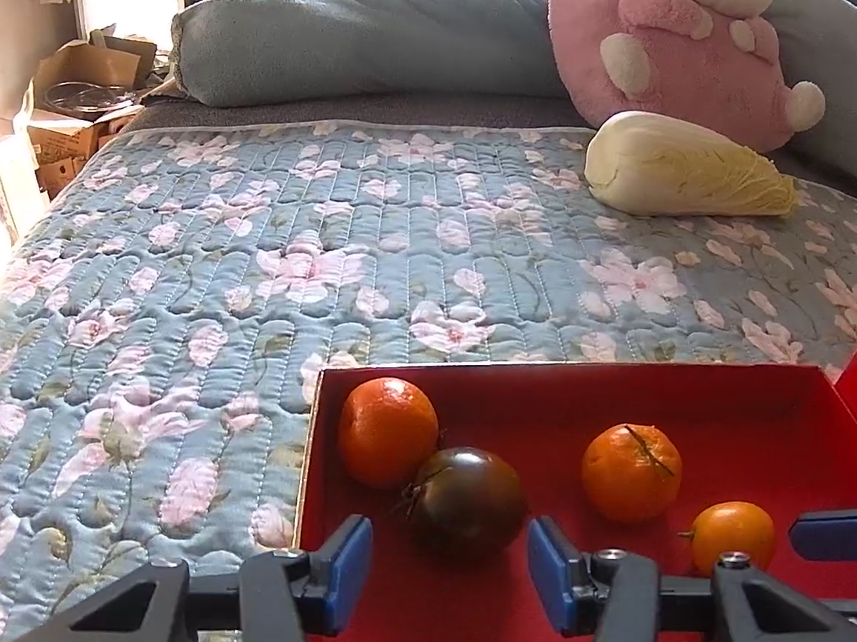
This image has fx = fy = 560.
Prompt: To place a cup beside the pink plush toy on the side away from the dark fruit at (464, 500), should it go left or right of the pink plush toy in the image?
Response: right

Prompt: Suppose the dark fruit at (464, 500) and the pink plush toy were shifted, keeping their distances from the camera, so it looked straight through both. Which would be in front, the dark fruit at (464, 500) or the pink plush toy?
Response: the dark fruit

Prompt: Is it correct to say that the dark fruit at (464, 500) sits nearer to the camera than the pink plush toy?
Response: yes

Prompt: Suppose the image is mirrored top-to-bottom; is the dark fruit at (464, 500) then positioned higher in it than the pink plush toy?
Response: yes

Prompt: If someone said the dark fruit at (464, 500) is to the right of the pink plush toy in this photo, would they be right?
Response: no

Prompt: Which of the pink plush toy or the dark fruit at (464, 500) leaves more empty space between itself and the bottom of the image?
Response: the pink plush toy

